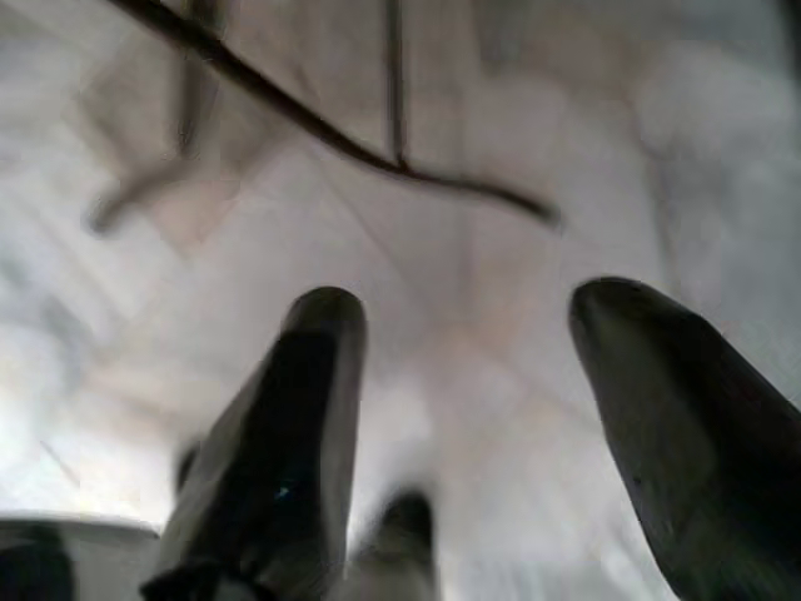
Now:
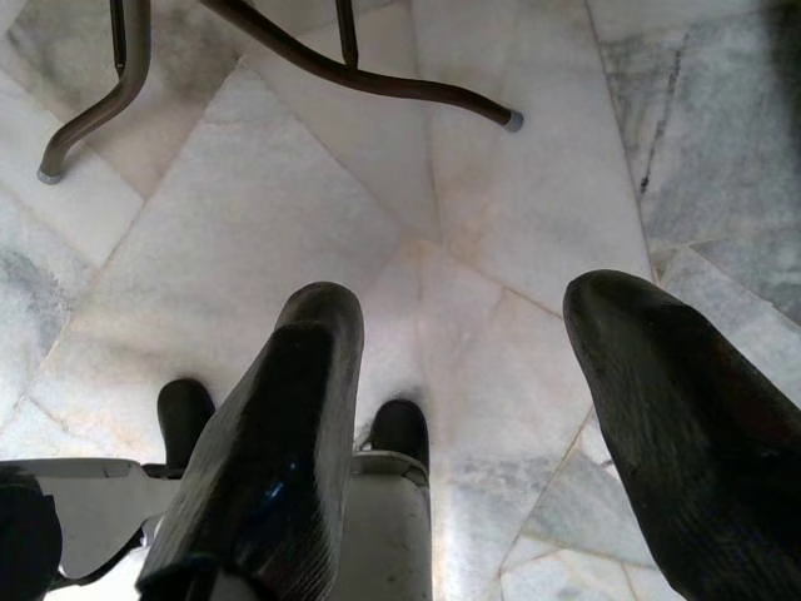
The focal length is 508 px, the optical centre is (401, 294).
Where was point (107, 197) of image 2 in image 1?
[148, 255]
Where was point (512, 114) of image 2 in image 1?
[551, 212]
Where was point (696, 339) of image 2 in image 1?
on the gripper
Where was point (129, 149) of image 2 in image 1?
[176, 211]
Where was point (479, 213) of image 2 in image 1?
[511, 306]
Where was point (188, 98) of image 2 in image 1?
[238, 172]
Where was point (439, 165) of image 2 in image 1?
[475, 255]
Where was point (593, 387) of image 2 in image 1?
on the gripper
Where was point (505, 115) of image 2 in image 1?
[543, 213]
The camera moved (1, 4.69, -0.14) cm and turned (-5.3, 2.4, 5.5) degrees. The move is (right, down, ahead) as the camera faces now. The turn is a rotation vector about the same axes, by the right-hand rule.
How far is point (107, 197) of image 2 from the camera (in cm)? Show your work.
In image 1: (148, 255)
Lens distortion: small
Without the rotation = (148, 255) rotated by (5.3, -2.4, -5.5) degrees = (113, 232)
Disparity in y = 232 - 197 = 35 px
Pixels from centre = 232 - 294 = -62 px
Depth = (focal length · move down - pixels from centre · move ahead) / disparity = (508 · 4.69 - (-62) · (-0.14)) / 35 = (2382.52 - 8.68) / 35 = 2373.84 / 35 = 67.8 cm
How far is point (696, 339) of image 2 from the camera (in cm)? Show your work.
In image 1: it moves with the camera, so can't triangulate
Estimated depth ≈ 7.0 cm
